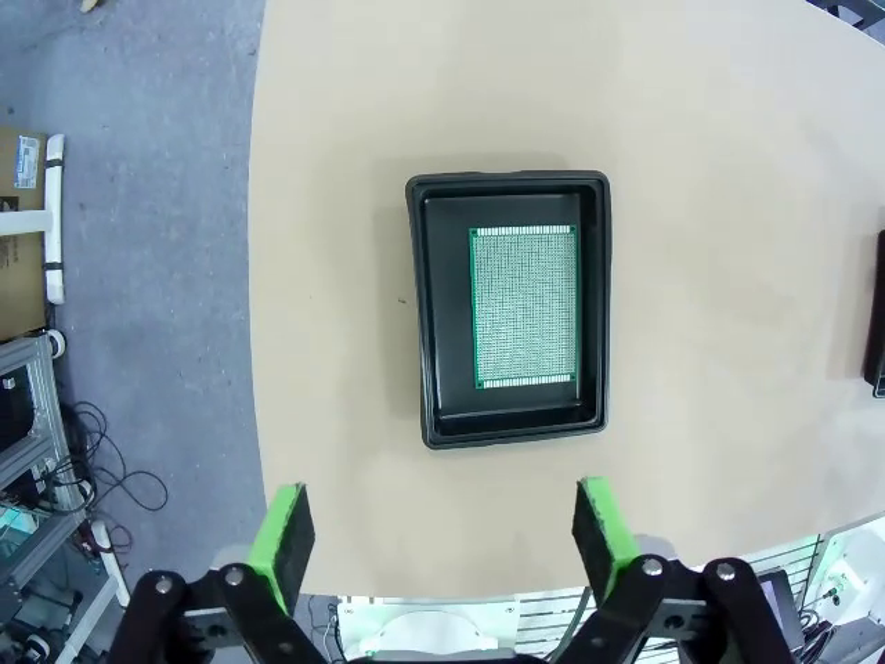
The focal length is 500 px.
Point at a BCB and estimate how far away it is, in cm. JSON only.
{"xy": [523, 307], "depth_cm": 36.1}
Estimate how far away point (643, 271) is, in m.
0.36
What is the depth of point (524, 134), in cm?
33.4
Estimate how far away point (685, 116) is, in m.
0.34
